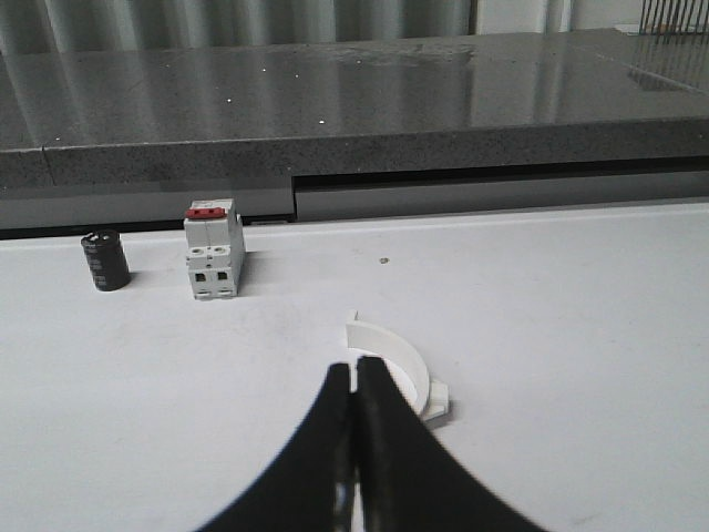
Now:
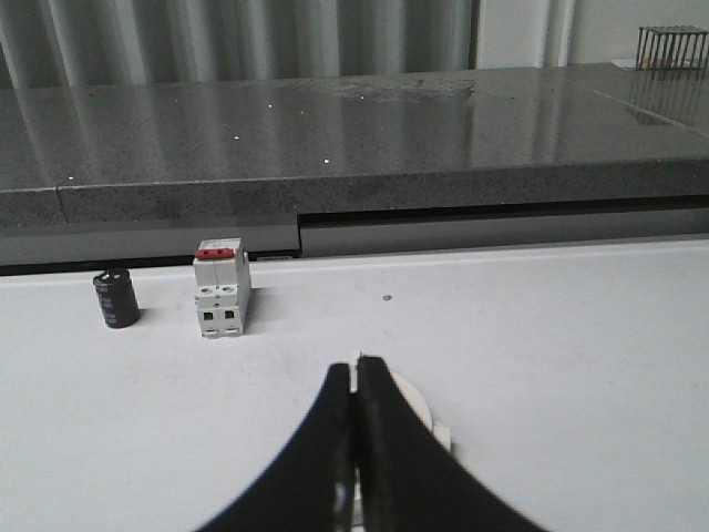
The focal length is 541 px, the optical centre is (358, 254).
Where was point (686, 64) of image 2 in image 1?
[691, 29]
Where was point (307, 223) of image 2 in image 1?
[302, 186]
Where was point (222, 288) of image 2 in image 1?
[214, 249]
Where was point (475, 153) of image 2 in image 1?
[475, 114]
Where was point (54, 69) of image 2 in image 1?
[43, 35]
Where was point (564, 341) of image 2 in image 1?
[564, 302]
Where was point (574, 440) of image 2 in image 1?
[574, 397]
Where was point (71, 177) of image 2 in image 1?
[58, 138]
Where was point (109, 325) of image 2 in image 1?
[98, 287]
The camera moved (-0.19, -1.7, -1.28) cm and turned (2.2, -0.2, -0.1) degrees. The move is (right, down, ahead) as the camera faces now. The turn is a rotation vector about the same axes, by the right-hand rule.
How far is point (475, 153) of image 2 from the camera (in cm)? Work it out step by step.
Match in image 1: (475, 114)
Lens distortion: small
Corrected for the turn = (475, 114) rotated by (-2.2, 0.2, 0.1) degrees = (476, 136)
Parallax in y = 136 - 153 = -17 px
Pixels from centre = 136 - 254 = -118 px
Depth = (focal length * move down - pixels from centre * move ahead) / parallax = (541 * (-1.7) - (-118) * (-1.28)) / (-17) = (-919.7 - 151.04) / (-17) = -1070.74 / (-17) = 63.0 cm
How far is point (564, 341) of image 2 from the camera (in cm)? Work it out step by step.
Match in image 1: (564, 302)
Lens distortion: small
Corrected for the turn = (564, 302) rotated by (-2.2, 0.2, 0.1) degrees = (567, 323)
Parallax in y = 323 - 341 = -18 px
Pixels from centre = 323 - 254 = 69 px
Depth = (focal length * move down - pixels from centre * move ahead) / parallax = (541 * (-1.7) - 69 * (-1.28)) / (-18) = (-919.7 - (-88.32)) / (-18) = -831.38 / (-18) = 46.2 cm
